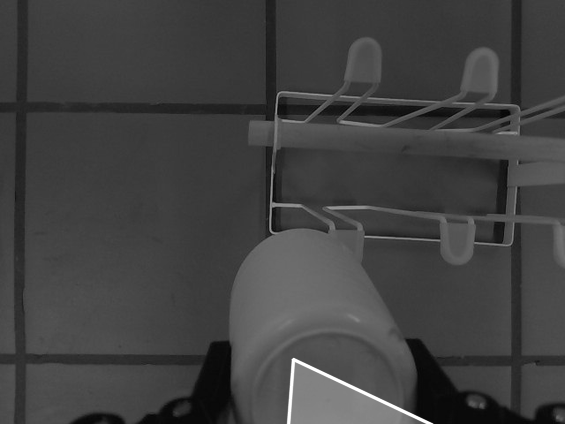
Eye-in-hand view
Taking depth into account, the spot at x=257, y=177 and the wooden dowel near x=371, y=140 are 0.187 m apart.
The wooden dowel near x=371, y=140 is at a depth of 0.219 m.
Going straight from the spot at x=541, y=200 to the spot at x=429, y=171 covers 0.113 m.
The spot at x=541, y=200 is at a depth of 0.395 m.
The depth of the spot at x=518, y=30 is 0.393 m.
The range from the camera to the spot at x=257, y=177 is 0.392 m.
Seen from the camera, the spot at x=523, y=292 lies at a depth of 0.395 m.
